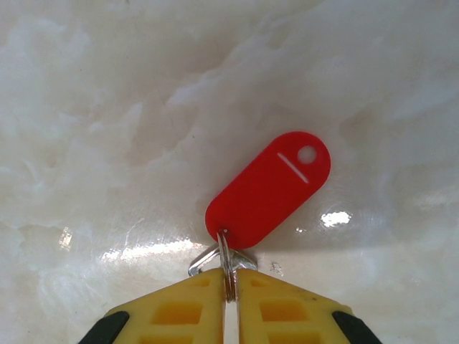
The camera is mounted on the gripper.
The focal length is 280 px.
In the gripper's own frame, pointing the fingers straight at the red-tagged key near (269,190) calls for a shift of 0.5 inches right and 1.1 inches up.
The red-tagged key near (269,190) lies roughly 1.3 inches from the fingertips.
